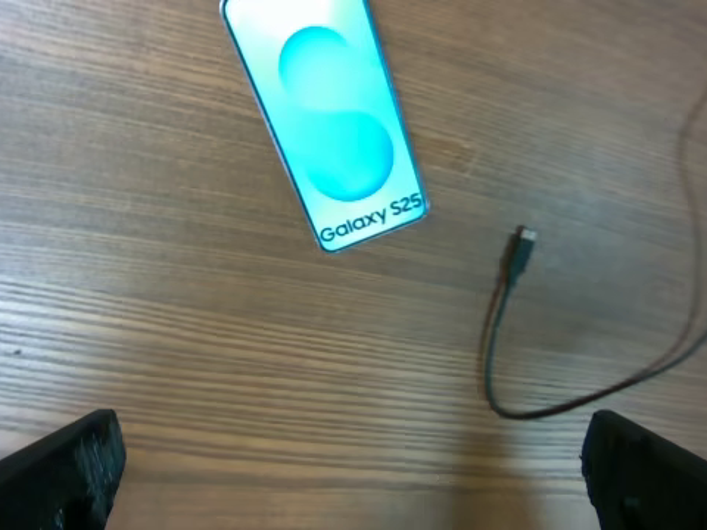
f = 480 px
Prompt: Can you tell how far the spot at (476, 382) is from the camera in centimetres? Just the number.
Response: 35.5

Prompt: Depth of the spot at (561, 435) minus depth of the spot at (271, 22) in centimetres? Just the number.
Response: 15.8

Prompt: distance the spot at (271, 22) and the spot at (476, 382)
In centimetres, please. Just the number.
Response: 27.4

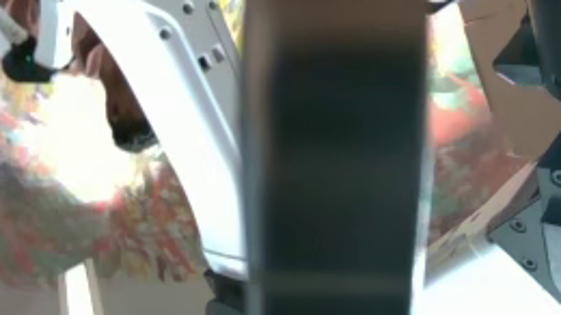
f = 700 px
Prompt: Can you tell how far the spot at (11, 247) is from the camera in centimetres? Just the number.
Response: 415.7

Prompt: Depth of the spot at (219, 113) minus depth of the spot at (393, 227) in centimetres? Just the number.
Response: 31.3

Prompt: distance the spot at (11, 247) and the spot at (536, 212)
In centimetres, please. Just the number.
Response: 426.9

